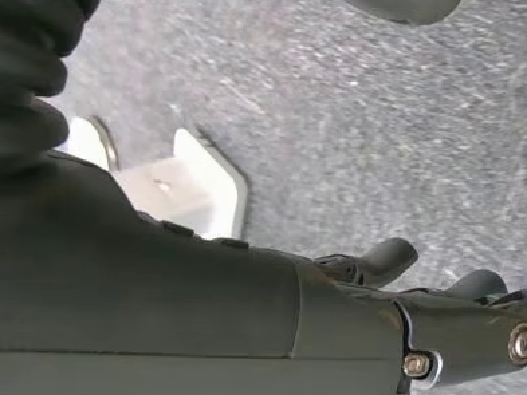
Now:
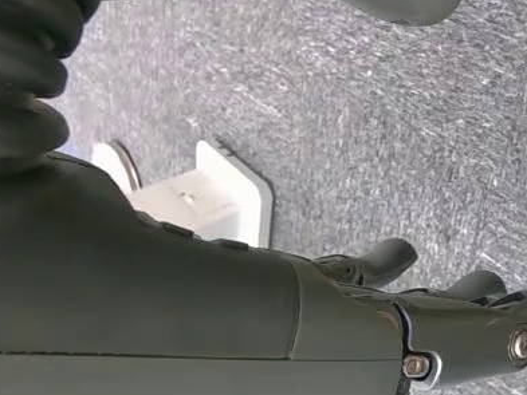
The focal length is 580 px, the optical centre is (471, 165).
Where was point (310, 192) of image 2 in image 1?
[286, 191]
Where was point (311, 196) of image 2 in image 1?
[287, 195]
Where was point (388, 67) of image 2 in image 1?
[372, 80]
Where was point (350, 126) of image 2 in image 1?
[331, 132]
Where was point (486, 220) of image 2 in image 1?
[454, 239]
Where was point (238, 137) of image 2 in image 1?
[219, 129]
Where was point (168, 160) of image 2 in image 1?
[147, 142]
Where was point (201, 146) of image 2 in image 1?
[181, 134]
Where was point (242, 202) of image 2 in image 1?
[217, 195]
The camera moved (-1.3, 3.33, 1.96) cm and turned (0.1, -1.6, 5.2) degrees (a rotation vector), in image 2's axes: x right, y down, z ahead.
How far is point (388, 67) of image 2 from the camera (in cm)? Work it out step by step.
Same point in image 1: (372, 80)
Lens distortion: small
Corrected for the turn = (372, 80) rotated by (-0.1, 1.6, -5.2) degrees = (381, 90)
Shift in y = 90 - 67 = 23 px
Pixels from centre = 90 - 165 = -75 px
Depth = (focal length * move down - pixels from centre * move ahead) / shift = (580 * 3.33 - (-75) * 1.96) / 23 = (1931.4 - (-147)) / 23 = 2078.4 / 23 = 90.4 cm
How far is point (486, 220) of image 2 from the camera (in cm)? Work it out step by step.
Same point in image 1: (454, 239)
Lens distortion: small
Corrected for the turn = (454, 239) rotated by (-0.1, 1.6, -5.2) degrees = (477, 241)
Shift in y = 241 - 220 = 21 px
Pixels from centre = 241 - 165 = 76 px
Depth = (focal length * move down - pixels from centre * move ahead) / shift = (580 * 3.33 - 76 * 1.96) / 21 = (1931.4 - 148.96) / 21 = 1782.44 / 21 = 84.9 cm
